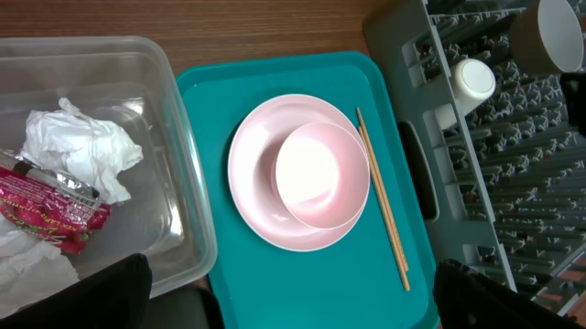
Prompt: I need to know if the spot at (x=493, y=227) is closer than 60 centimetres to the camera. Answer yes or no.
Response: Yes.

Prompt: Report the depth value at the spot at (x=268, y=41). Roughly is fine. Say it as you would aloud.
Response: Thirty-eight centimetres.

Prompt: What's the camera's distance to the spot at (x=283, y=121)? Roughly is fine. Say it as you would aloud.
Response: Thirty-six centimetres.

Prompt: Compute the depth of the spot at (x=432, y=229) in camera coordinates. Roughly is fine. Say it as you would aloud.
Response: Forty-four centimetres.

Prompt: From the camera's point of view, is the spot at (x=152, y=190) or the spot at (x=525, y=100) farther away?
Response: The spot at (x=525, y=100).

